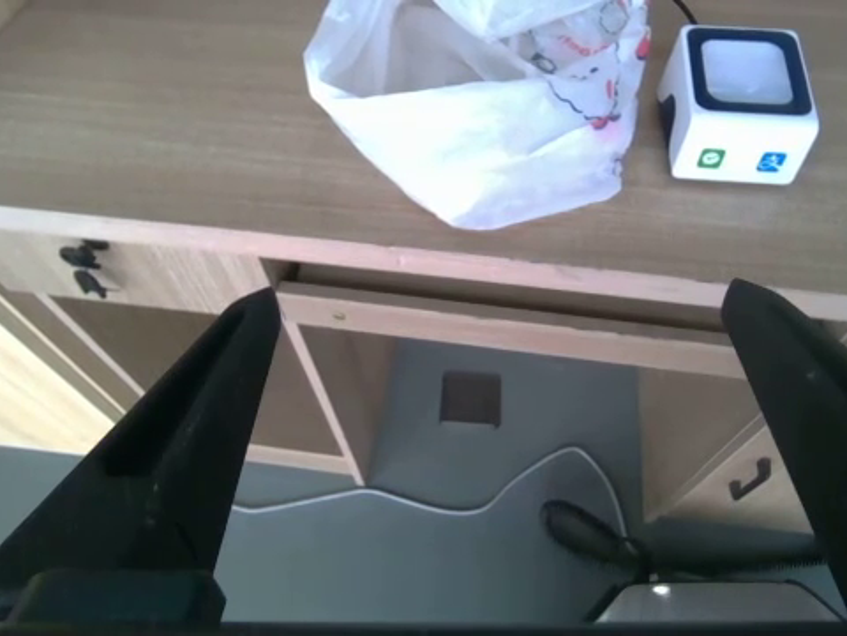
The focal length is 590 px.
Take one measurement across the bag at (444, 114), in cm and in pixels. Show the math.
Physical size: about 22.5 cm
Endpoints: (329, 114), (634, 114)
Size in the image = 634 - 329 = 305 px
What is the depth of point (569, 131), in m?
0.406
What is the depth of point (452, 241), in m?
0.426
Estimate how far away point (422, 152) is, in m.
0.379
